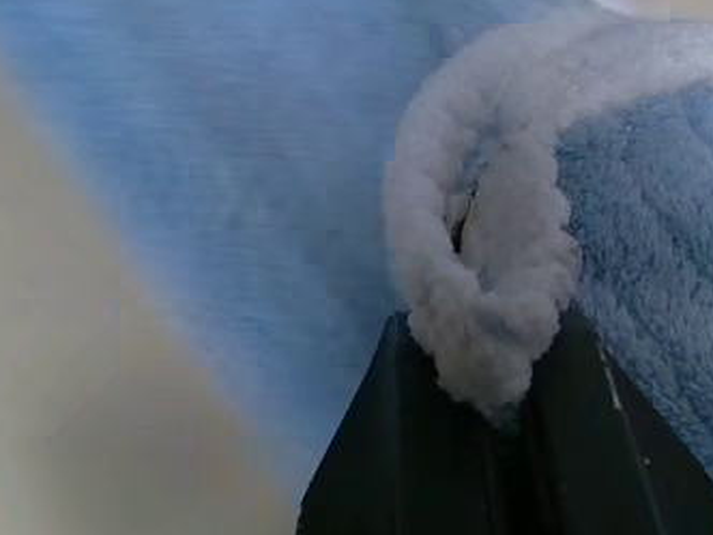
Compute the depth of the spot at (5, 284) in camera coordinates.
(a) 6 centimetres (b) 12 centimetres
(b)
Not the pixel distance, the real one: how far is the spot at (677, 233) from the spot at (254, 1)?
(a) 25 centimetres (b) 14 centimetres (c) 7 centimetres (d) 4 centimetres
(c)
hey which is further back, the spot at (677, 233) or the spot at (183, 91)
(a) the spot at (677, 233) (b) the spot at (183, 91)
(b)
